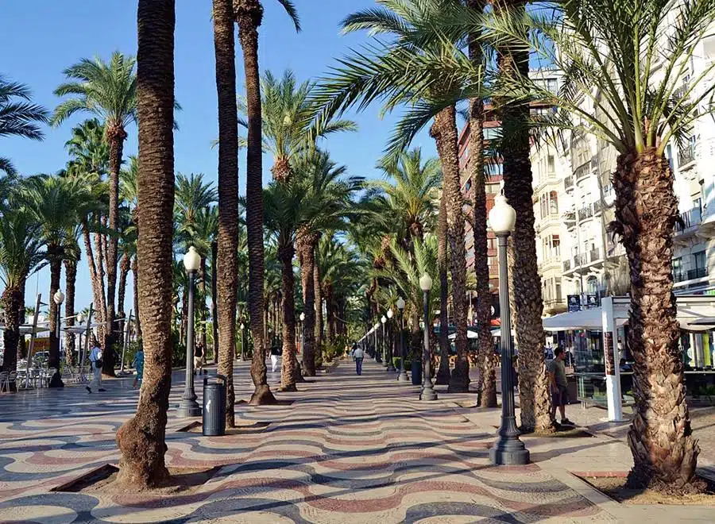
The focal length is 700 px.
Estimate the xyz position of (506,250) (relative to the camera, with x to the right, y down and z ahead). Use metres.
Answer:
(2.23, -0.17, 10.42)

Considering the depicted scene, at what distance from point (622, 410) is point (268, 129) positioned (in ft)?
66.4

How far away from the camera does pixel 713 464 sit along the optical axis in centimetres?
936

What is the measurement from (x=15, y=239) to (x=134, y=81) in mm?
10210

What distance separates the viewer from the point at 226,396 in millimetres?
12516

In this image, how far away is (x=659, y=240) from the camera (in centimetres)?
804

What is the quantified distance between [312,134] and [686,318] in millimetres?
13168

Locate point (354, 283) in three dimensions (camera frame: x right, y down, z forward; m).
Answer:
(-0.30, 2.32, 73.94)

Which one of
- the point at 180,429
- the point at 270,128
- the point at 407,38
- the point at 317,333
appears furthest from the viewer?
the point at 317,333

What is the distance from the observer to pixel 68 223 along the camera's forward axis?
1241 inches

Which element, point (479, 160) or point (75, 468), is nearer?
point (75, 468)

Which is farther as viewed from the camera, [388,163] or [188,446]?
[388,163]

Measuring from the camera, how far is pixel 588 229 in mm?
46625

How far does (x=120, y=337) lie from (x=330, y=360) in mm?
15198

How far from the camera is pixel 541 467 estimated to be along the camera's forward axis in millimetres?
9180

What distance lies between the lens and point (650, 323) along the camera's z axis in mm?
7949

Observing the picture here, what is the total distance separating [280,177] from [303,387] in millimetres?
9736

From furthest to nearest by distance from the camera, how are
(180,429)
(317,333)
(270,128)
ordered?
(317,333), (270,128), (180,429)

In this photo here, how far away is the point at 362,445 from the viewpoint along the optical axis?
36.1 feet

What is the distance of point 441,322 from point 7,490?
59.7ft

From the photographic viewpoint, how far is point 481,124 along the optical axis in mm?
17359

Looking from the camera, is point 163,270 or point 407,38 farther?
point 407,38

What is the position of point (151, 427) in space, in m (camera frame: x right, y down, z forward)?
(-2.35, 1.89, 7.92)
